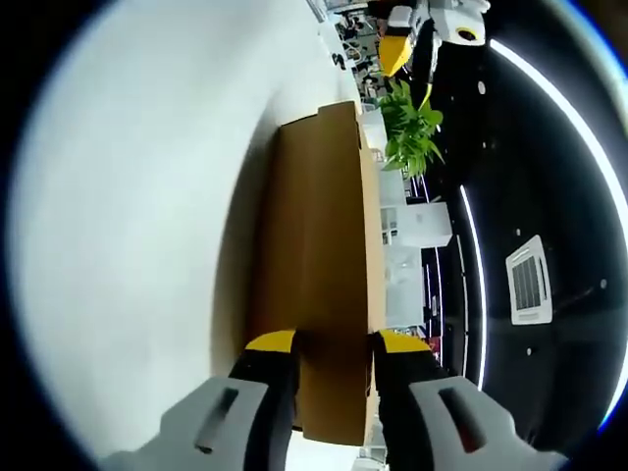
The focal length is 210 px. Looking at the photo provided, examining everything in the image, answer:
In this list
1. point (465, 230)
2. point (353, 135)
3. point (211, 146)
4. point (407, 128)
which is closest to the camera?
point (211, 146)

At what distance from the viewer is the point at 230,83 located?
135 mm

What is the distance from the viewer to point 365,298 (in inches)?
4.31

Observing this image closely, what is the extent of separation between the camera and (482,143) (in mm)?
2578

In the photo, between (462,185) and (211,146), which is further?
(462,185)

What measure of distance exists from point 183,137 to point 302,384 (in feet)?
0.572

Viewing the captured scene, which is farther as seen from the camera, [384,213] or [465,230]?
[465,230]

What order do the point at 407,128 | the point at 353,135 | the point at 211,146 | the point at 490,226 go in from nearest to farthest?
the point at 211,146, the point at 353,135, the point at 407,128, the point at 490,226

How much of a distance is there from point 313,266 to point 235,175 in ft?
0.328

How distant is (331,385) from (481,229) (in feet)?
14.110

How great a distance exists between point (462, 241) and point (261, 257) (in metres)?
5.629

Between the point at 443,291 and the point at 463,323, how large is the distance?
1215 millimetres

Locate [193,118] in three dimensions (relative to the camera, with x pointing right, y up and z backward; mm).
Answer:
(-97, 87, -105)

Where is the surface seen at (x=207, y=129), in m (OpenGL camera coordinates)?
(-0.092, 0.084, -0.119)

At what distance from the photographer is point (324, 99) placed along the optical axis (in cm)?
42.3

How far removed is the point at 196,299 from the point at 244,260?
0.056 m

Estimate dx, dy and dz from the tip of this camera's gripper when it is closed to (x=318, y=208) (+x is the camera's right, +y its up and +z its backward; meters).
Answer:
(-0.019, 0.077, -0.012)

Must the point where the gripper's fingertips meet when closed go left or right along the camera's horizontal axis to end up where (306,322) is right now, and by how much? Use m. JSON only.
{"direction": "left", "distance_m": 0.025}

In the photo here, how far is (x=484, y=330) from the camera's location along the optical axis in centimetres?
285.8

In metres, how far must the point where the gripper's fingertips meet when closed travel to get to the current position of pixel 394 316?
1.008

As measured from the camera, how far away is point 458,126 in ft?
10.439

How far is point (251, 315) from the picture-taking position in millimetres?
144

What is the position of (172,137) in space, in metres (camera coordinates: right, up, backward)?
(-0.100, 0.065, -0.091)

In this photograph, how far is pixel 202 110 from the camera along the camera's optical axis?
0.111 m

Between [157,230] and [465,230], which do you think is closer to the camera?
[157,230]

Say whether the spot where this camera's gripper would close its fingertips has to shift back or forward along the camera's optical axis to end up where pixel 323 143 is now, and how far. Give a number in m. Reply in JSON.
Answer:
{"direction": "forward", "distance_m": 0.035}

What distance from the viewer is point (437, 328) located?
518.9 centimetres
